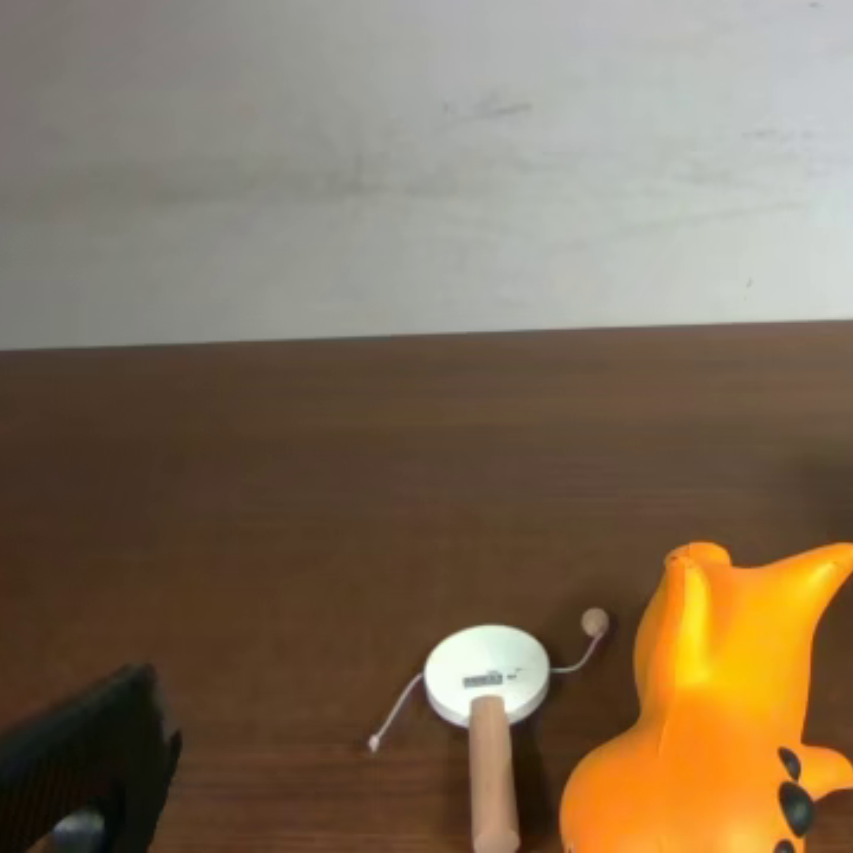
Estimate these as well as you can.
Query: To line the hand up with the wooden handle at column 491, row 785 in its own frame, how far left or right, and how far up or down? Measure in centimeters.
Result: 1.7 cm to the left; 14.8 cm down
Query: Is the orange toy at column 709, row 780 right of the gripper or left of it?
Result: Right
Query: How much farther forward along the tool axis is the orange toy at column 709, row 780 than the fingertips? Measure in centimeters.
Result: Approximately 7.3 cm
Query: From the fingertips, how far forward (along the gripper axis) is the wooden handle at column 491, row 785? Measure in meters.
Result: Approximately 0.107 m
